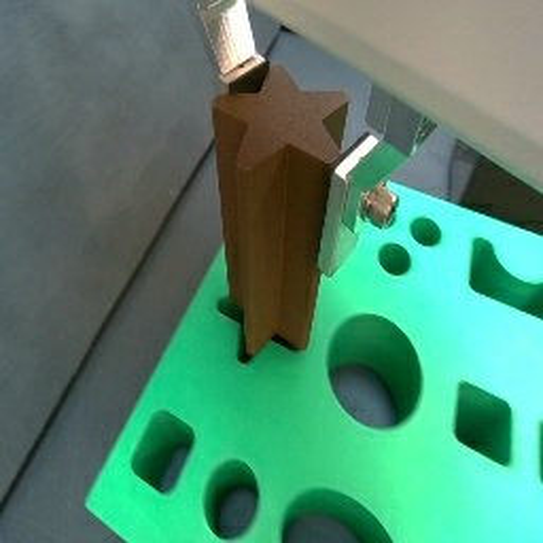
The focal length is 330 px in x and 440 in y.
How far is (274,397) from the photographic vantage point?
0.177m

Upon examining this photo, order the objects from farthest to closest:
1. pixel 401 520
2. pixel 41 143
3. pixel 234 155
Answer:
pixel 41 143, pixel 401 520, pixel 234 155

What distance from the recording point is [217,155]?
0.135 meters

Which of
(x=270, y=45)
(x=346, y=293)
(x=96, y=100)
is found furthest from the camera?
(x=270, y=45)

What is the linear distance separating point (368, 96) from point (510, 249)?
240 millimetres

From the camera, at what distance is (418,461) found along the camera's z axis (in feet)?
0.525

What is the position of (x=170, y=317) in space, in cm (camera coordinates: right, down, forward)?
(-7.4, 2.5, 26.1)

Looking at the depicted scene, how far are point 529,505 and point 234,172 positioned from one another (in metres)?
0.172

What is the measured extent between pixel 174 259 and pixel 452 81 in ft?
0.830

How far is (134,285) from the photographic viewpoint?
0.276 m

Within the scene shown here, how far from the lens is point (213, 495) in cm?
17.2

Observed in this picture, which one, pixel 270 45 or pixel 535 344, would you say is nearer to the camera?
pixel 535 344

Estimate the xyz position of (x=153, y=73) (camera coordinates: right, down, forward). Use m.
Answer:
(-0.104, -0.140, 0.307)

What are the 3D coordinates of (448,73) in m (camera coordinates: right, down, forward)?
(0.034, -0.028, 0.061)

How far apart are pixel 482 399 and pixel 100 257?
0.868 feet

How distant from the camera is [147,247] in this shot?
28.6 centimetres

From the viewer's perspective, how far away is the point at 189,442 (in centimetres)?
19.5

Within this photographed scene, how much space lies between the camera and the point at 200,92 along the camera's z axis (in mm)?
349

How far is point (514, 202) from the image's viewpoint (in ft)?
0.824

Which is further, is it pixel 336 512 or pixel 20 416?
pixel 20 416

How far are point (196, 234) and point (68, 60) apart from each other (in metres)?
0.140

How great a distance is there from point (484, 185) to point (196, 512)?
0.857 ft

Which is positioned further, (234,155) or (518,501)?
(518,501)
